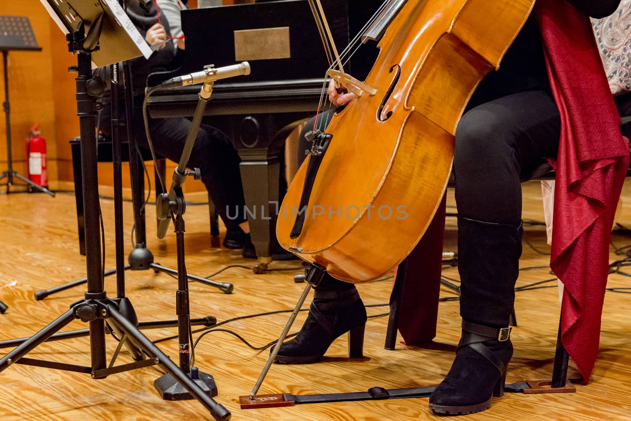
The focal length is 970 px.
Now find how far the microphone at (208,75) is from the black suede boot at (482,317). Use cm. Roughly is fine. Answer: Estimated: 80 centimetres.
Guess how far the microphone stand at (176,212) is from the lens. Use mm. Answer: Somewhere near 2121 millimetres.
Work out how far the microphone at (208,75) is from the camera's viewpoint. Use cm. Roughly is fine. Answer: 201 centimetres, roughly.
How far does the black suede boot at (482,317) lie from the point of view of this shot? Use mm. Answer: It's 2143 millimetres away.
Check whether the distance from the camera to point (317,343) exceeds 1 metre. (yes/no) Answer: yes
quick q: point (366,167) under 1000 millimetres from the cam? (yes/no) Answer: no
